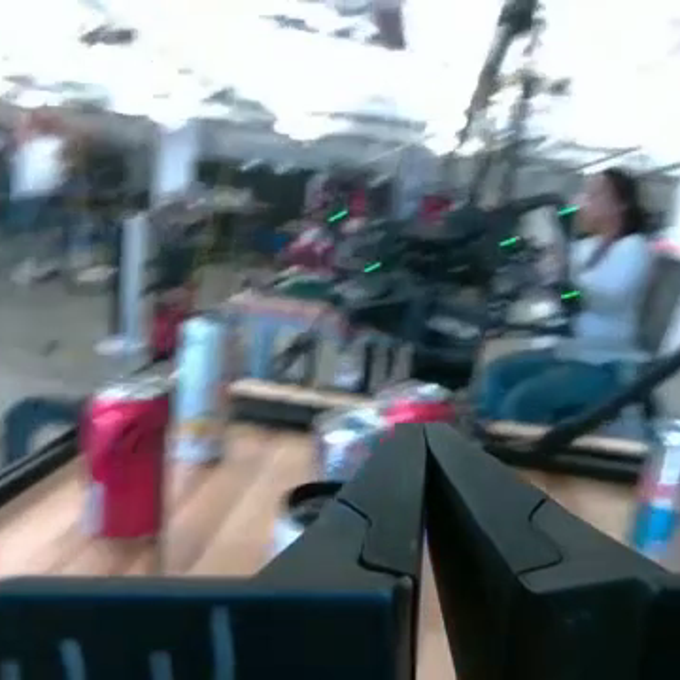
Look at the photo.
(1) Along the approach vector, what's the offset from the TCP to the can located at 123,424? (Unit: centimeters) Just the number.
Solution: 31.4
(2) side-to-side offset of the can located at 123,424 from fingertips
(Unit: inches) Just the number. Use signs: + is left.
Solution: +7.7
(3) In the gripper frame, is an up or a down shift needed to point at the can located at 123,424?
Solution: down
